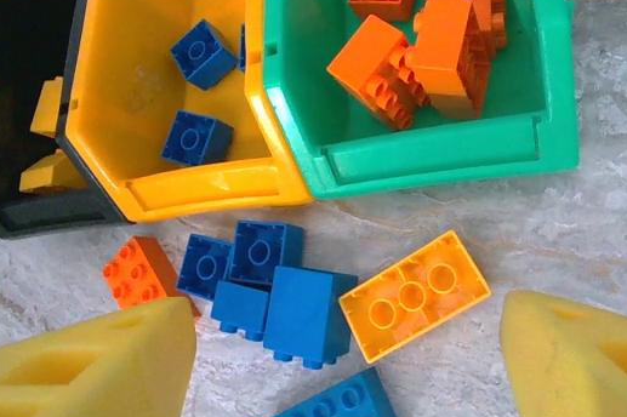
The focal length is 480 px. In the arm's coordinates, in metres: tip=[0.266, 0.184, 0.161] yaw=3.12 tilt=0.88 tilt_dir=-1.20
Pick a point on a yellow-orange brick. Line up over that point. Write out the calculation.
Yellow-orange brick: at (417, 292)
Going straight down, the gripper lands at: (482, 311)
Offset right in the image ≈ -0.025 m
Offset up in the image ≈ 0.008 m
Image right, in the arm's axes = (cos(yaw), sin(yaw)) = (cos(3.12), sin(3.12)) = (-1.000, 0.022)
Image up, in the arm's axes = (-sin(yaw), cos(yaw)) = (-0.022, -1.000)
Move = offset right × image right + offset up × image up = -0.025 × (-1.000, 0.022) + 0.008 × (-0.022, -1.000) = (0.025, -0.009) m
Target = tip + move = (0.266, 0.184) + (0.025, -0.009) = (0.291, 0.175) m
Distance to move = √(0.025² + (-0.009)²) = 0.027 m
Lined up to begin with (within 0.02 m)? 0.027 ≥ 0.02, so no
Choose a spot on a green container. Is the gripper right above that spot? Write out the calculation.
Green container: at (438, 165)
Going straight down, the gripper lands at: (482, 311)
Offset right in the image ≈ -0.005 m
Offset up in the image ≈ 0.061 m
Image right, in the arm's axes = (cos(yaw), sin(yaw)) = (cos(3.12), sin(3.12)) = (-1.000, 0.022)
Image up, in the arm's axes = (-sin(yaw), cos(yaw)) = (-0.022, -1.000)
Move = offset right × image right + offset up × image up = -0.005 × (-1.000, 0.022) + 0.061 × (-0.022, -1.000) = (0.004, -0.061) m
Target = tip + move = (0.266, 0.184) + (0.004, -0.061) = (0.270, 0.123) m
Distance to move = √(0.004² + (-0.061)²) = 0.061 m
Lined up (within 0.02 m)? 0.061 ≥ 0.02, so no
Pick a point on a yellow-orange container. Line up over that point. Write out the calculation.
Yellow-orange container: at (134, 5)
Going straight down, the gripper lands at: (482, 311)
Offset right in the image ≈ -0.179 m
Offset up in the image ≈ 0.183 m
Image right, in the arm's axes = (cos(yaw), sin(yaw)) = (cos(3.12), sin(3.12)) = (-1.000, 0.022)
Image up, in the arm's axes = (-sin(yaw), cos(yaw)) = (-0.022, -1.000)
Move = offset right × image right + offset up × image up = -0.179 × (-1.000, 0.022) + 0.183 × (-0.022, -1.000) = (0.175, -0.187) m
Target = tip + move = (0.266, 0.184) + (0.175, -0.187) = (0.441, -0.003) m
Distance to move = √(0.175² + (-0.187)²) = 0.256 m
Lined up to begin with (within 0.02 m)? 0.256 ≥ 0.02, so no
